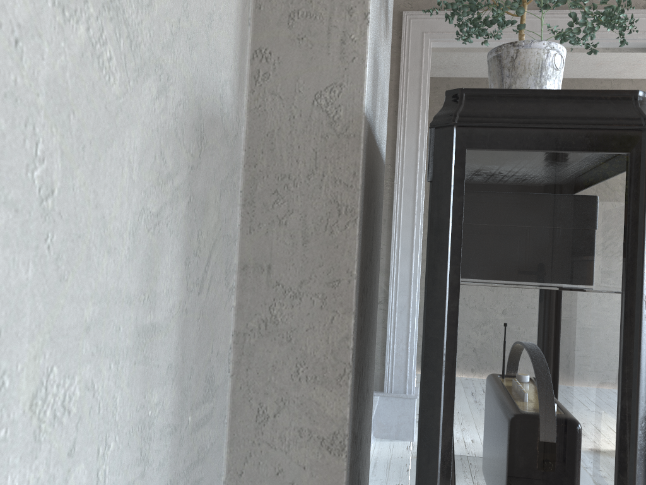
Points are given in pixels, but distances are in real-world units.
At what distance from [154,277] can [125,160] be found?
142mm

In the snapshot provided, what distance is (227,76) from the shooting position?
0.83 m

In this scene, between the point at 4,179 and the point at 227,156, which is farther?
the point at 227,156

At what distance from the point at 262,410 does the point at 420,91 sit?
3344 mm

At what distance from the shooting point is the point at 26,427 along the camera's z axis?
0.44m

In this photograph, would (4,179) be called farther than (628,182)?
No

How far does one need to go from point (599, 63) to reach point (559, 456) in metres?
5.72

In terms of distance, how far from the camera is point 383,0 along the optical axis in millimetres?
1088

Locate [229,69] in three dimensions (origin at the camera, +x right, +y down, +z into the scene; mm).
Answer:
(-176, -259, 836)

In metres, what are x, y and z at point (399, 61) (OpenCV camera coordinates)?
(0.37, -1.28, 3.95)

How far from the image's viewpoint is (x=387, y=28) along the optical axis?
1223 millimetres

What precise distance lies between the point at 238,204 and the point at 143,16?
368 mm

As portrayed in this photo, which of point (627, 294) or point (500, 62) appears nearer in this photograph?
point (627, 294)

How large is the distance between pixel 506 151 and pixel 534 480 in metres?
0.46

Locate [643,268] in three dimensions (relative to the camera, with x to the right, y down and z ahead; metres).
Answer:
(0.40, 0.04, 0.75)

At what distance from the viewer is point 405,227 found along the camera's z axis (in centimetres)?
388

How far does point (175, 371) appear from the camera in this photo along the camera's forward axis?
0.70m

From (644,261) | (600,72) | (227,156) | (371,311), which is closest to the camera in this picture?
(644,261)

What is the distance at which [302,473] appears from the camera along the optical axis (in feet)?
2.88

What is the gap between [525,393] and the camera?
2.54ft

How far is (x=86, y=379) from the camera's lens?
0.51 meters

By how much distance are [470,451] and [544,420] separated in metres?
0.11

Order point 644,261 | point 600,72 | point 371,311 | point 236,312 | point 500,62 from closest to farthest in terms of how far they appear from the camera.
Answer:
1. point 644,261
2. point 236,312
3. point 500,62
4. point 371,311
5. point 600,72
